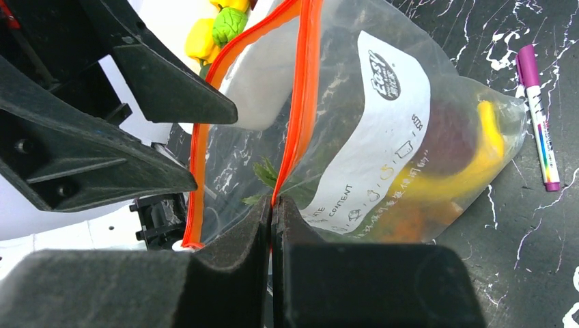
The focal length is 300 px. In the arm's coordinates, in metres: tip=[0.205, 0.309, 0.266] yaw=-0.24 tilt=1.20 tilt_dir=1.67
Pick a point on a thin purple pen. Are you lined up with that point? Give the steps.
Thin purple pen: at (539, 130)
Going straight down, the gripper lands at: (418, 213)
Error right in the picture ≈ 0.118 m
Error up in the picture ≈ 0.073 m
Picture right, in the arm's axes = (cos(yaw), sin(yaw)) = (cos(-0.24), sin(-0.24)) = (0.971, -0.238)
Picture up, in the arm's axes = (-sin(yaw), cos(yaw)) = (0.238, 0.971)
Move = error right × picture right + error up × picture up = 0.118 × (0.971, -0.238) + 0.073 × (0.238, 0.971) = (0.132, 0.043) m
Goal = tip + move = (0.205, 0.309) + (0.132, 0.043) = (0.337, 0.352) m
Distance to move = √(0.132² + 0.043²) = 0.139 m
Lined up (within 0.02 m)? 0.139 ≥ 0.02, so no
